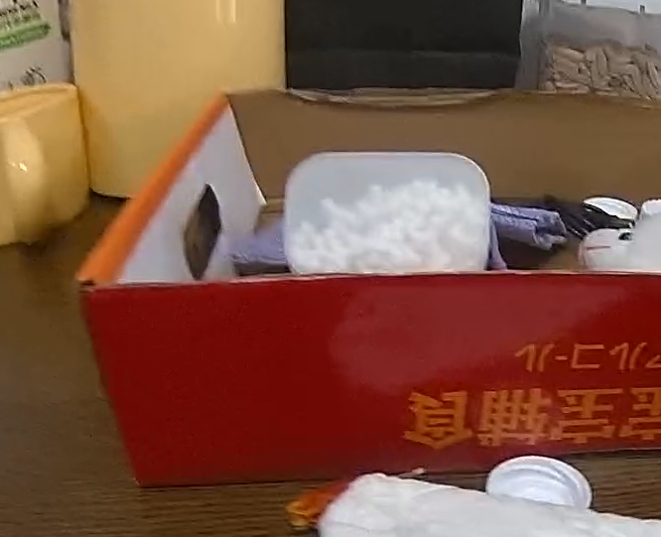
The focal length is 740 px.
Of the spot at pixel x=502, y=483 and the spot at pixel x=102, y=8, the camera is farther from the spot at pixel x=102, y=8.
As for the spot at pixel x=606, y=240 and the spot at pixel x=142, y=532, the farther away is the spot at pixel x=606, y=240.
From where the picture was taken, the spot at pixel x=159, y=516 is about 21.2 cm away.
